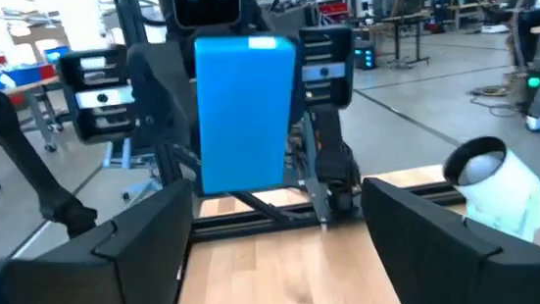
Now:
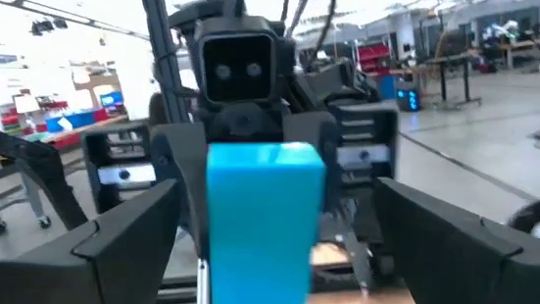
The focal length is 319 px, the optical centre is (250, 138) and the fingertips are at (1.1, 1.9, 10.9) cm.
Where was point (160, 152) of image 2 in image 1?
[138, 70]
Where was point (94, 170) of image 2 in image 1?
[71, 94]
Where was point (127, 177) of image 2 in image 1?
[105, 101]
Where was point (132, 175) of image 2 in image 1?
[110, 97]
